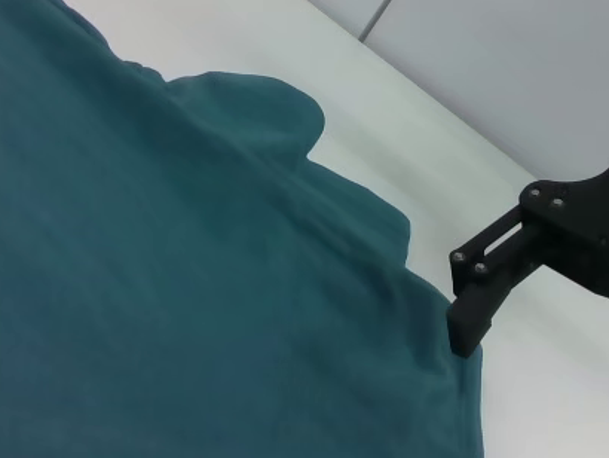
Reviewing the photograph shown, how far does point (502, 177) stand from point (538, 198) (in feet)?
1.184

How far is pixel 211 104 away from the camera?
0.517 meters

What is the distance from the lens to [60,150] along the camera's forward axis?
410mm

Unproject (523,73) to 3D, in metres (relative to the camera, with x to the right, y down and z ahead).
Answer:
(0.190, -0.135, 0.774)

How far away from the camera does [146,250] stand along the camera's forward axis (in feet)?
1.275

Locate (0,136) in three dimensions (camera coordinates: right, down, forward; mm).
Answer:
(-130, -40, 395)

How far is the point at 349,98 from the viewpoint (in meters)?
0.680

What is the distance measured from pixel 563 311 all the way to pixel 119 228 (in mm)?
326

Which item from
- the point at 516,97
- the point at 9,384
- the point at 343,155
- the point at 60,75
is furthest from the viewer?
the point at 516,97

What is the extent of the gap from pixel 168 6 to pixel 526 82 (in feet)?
1.073

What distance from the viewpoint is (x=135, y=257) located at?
0.381 m

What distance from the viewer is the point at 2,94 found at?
0.420 meters

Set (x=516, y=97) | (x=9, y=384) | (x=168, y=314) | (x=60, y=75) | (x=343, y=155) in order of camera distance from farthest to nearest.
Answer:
1. (x=516, y=97)
2. (x=343, y=155)
3. (x=60, y=75)
4. (x=168, y=314)
5. (x=9, y=384)

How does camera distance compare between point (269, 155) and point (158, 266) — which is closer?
point (158, 266)

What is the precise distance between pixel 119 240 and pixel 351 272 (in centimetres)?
13.0

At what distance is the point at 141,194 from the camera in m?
0.419

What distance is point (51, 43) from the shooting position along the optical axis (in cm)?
47.6

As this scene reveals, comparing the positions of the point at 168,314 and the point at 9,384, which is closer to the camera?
the point at 9,384

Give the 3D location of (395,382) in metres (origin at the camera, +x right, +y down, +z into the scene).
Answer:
(0.042, 0.070, 0.416)

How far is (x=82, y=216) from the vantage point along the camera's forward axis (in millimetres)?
383

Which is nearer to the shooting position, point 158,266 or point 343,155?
point 158,266

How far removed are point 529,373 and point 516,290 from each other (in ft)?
0.293

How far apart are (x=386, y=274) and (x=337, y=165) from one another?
0.115 metres
